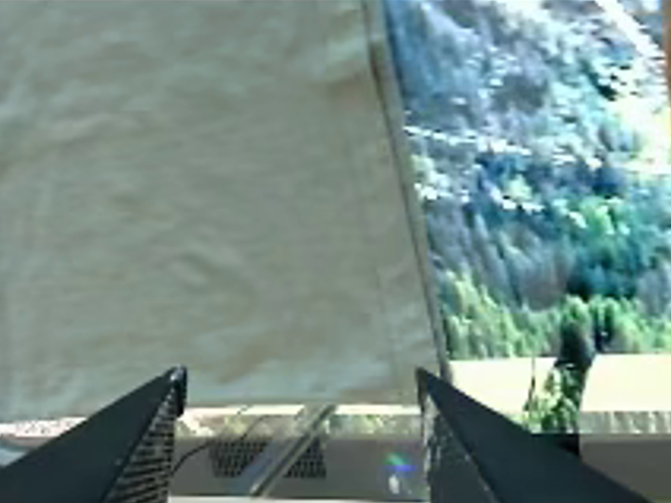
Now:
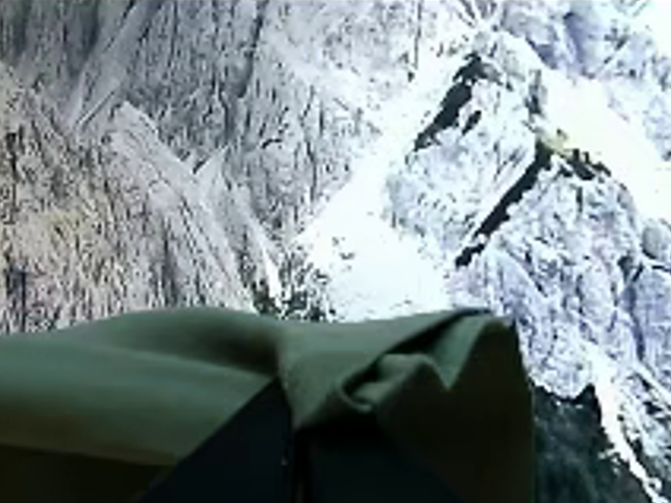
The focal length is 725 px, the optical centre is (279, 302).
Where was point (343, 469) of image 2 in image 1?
on the gripper
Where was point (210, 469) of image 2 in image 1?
on the gripper
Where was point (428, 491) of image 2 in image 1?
on the gripper
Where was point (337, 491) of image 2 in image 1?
on the gripper
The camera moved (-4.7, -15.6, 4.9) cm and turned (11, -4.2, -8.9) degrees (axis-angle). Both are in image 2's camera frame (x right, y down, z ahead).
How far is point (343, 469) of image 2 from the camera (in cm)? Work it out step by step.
In image 1: it moves with the camera, so can't triangulate
Depth ≈ 11.5 cm
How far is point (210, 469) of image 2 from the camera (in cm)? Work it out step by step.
In image 1: it moves with the camera, so can't triangulate
Depth ≈ 11.3 cm
